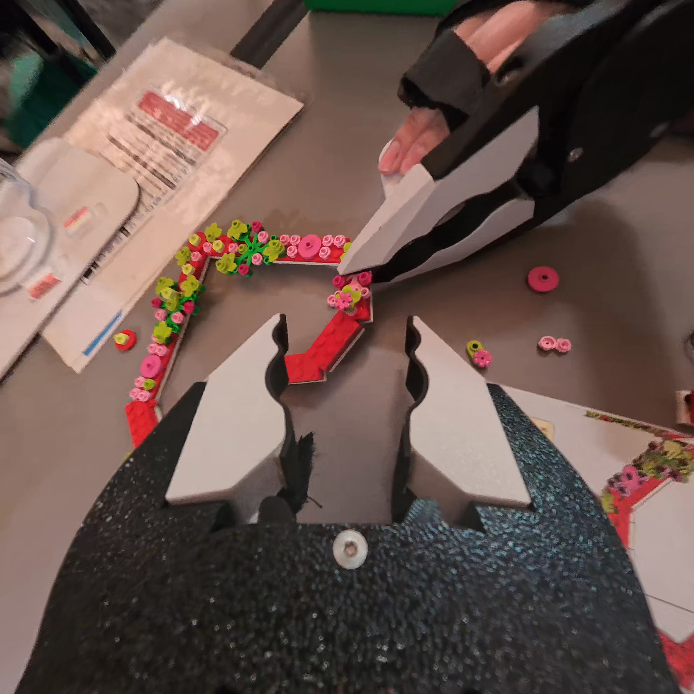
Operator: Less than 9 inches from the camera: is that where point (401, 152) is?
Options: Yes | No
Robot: Yes
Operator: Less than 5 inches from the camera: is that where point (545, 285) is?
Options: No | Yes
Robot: No
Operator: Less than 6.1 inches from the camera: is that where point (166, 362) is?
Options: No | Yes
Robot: No
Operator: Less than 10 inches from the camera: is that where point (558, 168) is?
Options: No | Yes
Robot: Yes
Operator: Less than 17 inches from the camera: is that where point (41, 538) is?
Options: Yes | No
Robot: Yes
